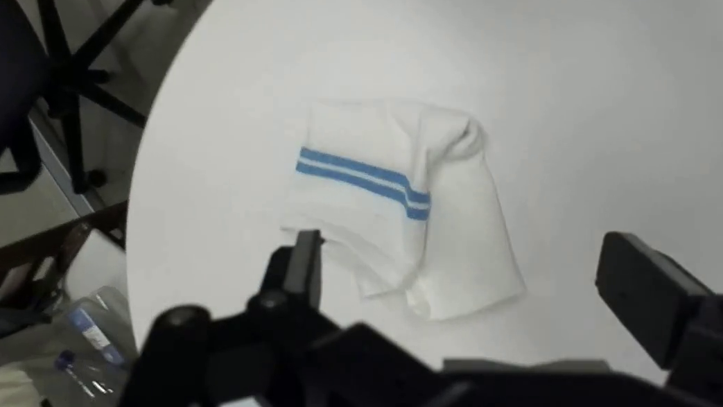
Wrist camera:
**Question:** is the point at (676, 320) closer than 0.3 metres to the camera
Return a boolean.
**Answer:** True

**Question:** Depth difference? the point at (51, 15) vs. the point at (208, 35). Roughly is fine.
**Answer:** 0.88 metres

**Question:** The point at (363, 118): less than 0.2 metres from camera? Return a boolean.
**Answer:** False

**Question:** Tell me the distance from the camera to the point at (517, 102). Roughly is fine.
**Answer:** 0.42 metres

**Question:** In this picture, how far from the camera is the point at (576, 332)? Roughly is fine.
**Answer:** 0.44 metres

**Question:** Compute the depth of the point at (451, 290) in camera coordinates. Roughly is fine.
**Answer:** 0.46 metres

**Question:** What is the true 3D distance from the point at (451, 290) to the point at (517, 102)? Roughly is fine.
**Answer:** 0.18 metres

